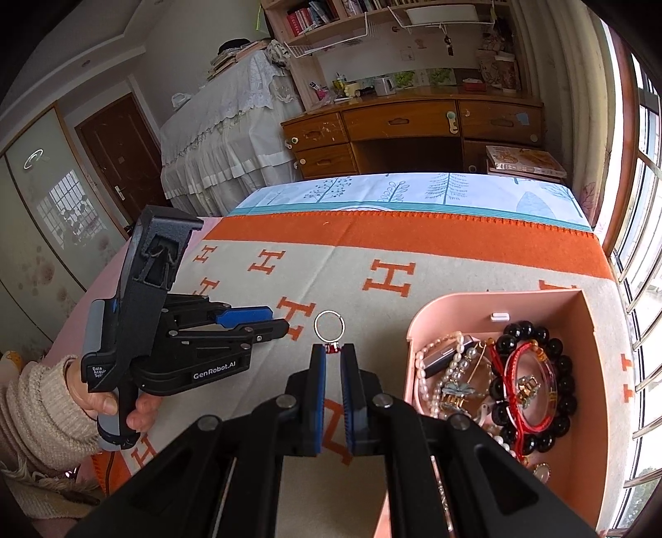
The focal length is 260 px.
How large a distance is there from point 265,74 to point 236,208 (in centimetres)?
107.0

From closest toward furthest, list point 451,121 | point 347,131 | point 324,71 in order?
point 451,121, point 347,131, point 324,71

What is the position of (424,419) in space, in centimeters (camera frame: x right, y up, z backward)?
(2.9, -4.2, -6.7)

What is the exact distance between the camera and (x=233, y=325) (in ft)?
0.735

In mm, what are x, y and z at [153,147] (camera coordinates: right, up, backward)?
(-2322, 1796, -2312)

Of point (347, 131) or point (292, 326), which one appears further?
point (347, 131)

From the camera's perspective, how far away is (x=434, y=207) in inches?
12.06

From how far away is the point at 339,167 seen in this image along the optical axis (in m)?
1.143

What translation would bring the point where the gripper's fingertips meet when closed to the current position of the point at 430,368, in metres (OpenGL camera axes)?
(0.062, -0.017, -0.018)

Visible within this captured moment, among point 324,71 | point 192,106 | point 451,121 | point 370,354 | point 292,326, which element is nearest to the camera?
point 370,354

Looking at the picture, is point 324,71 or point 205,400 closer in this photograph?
point 205,400

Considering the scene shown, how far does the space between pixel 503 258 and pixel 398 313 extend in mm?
126

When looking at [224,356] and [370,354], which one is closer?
[224,356]

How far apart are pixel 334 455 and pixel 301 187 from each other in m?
0.473

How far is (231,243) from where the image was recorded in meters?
0.412

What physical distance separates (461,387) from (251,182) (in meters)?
1.487

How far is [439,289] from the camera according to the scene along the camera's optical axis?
0.217m

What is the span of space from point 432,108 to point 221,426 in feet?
3.456

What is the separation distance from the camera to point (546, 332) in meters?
0.135

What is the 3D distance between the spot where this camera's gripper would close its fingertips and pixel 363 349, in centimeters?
7.8

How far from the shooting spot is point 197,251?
0.449 metres

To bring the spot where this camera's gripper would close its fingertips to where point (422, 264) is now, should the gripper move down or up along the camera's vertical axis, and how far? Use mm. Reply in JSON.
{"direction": "up", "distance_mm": 58}

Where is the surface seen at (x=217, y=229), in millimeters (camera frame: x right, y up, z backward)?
(-239, 117, -485)

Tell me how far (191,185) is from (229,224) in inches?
59.80

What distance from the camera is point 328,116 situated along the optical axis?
0.948m

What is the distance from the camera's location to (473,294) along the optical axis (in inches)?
5.72

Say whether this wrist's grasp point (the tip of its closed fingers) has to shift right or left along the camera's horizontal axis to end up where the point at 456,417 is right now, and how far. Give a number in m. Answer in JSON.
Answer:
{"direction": "right", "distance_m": 0.036}
